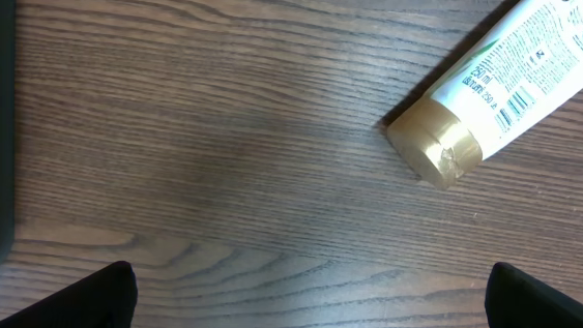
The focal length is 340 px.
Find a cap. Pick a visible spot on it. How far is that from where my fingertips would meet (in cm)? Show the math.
Where the fingertips would meet: at (302, 281), depth ≈ 9.5 cm
Cap: at (432, 140), depth ≈ 17.1 cm
Ahead = object depth - fingertip depth = 17.1 - 9.5 = 7.6 cm
Right of the fingertips ≈ 6.5 cm
Down from the fingertips ≈ -4.5 cm
Total distance = √(ahead² + right² + down²) = √(7.6² + 6.5² + (-4.5)²) = 11.0 cm
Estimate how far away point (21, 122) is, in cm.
22.2
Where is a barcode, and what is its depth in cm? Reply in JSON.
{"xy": [522, 100], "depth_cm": 17.1}
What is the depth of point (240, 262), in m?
0.234
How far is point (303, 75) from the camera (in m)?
0.212
